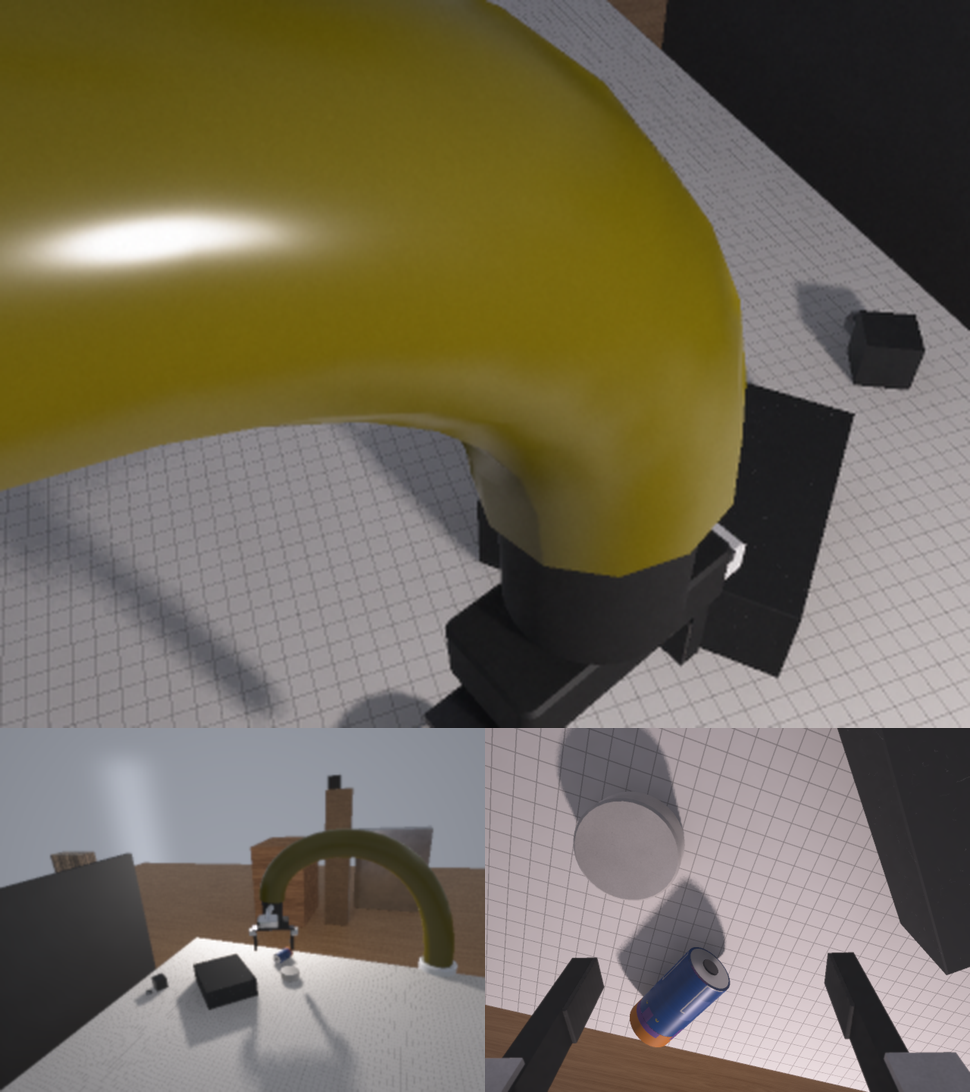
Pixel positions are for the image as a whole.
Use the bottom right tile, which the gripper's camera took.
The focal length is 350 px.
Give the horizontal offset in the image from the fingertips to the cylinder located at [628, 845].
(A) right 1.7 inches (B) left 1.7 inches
(B) left 1.7 inches
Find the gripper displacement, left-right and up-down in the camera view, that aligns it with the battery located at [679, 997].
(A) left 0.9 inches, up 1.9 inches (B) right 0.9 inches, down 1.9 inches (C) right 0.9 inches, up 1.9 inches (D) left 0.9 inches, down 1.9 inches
(D) left 0.9 inches, down 1.9 inches
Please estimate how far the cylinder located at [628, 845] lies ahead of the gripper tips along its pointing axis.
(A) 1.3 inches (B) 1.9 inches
(B) 1.9 inches
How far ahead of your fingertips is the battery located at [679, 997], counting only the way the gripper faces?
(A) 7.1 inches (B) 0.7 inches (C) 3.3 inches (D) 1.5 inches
(D) 1.5 inches
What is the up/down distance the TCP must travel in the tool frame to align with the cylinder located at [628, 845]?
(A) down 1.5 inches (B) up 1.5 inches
(B) up 1.5 inches
